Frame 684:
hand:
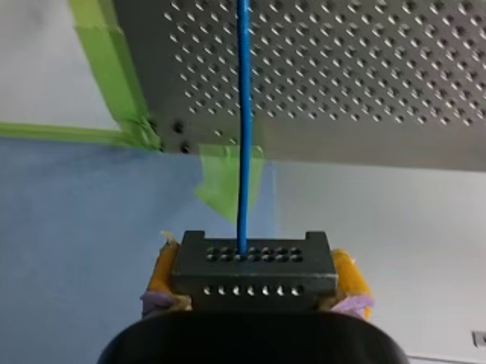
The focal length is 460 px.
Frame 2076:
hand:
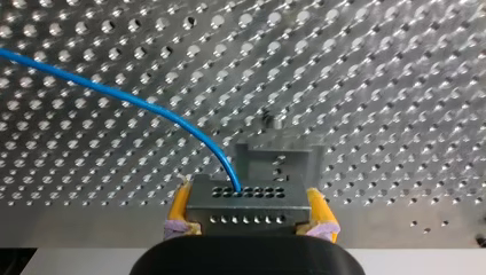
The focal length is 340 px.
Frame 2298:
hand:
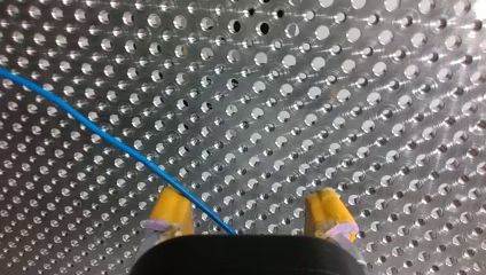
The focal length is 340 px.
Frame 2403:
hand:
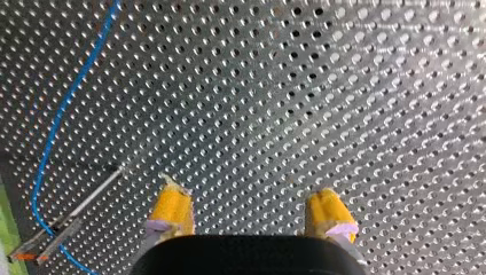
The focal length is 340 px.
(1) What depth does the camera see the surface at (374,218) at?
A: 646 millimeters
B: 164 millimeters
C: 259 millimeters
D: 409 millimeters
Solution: D
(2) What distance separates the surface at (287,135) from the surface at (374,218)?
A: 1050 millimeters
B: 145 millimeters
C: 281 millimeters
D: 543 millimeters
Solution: B
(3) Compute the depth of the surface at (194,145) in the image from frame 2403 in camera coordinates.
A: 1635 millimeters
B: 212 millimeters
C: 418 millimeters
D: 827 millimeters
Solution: C
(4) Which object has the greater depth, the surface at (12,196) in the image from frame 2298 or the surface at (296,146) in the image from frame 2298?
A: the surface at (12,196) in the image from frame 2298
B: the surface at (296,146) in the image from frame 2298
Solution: A
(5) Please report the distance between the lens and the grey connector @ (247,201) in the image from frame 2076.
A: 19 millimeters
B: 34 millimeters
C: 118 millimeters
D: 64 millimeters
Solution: C
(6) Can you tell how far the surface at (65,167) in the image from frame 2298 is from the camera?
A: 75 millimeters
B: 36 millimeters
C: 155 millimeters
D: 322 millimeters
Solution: D
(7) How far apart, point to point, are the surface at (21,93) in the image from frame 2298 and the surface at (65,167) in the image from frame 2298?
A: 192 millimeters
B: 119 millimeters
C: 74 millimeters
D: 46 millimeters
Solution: C
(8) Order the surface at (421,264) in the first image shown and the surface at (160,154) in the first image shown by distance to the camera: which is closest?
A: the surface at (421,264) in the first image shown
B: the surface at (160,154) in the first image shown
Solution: B
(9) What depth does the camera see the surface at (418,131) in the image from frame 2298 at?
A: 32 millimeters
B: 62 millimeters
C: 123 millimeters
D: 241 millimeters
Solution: D
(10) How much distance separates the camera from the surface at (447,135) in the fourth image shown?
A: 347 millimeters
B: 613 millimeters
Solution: A
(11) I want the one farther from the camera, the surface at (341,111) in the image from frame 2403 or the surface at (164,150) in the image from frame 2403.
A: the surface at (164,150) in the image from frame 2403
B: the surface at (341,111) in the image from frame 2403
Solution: A
